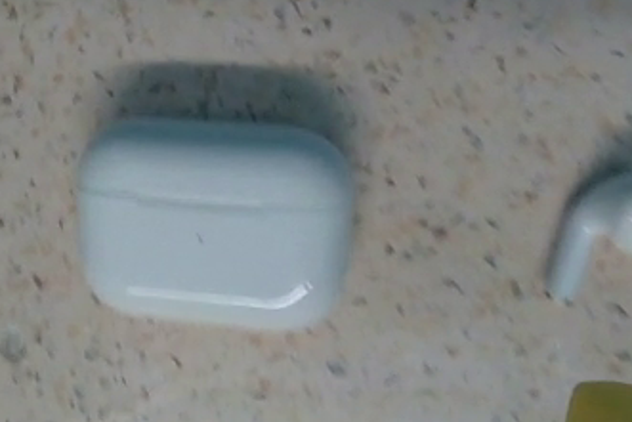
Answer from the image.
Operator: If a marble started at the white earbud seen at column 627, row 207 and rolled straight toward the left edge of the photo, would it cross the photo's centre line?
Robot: yes
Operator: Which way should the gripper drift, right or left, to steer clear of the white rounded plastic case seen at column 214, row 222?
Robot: right
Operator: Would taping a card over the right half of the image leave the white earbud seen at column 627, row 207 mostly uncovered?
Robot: no
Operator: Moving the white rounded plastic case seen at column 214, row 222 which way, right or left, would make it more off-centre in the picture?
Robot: left
